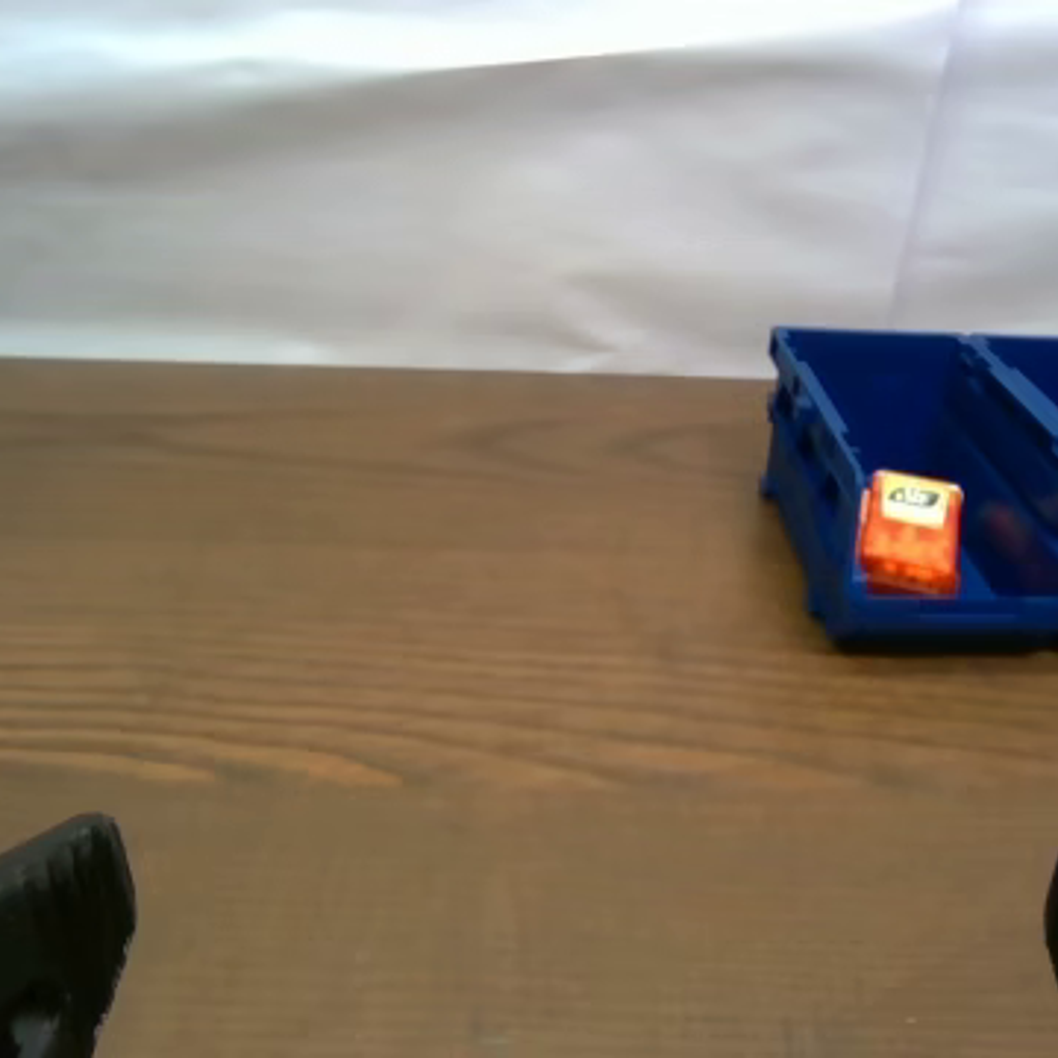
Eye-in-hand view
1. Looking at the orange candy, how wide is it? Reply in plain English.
40 millimetres
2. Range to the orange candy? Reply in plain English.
About 397 millimetres.
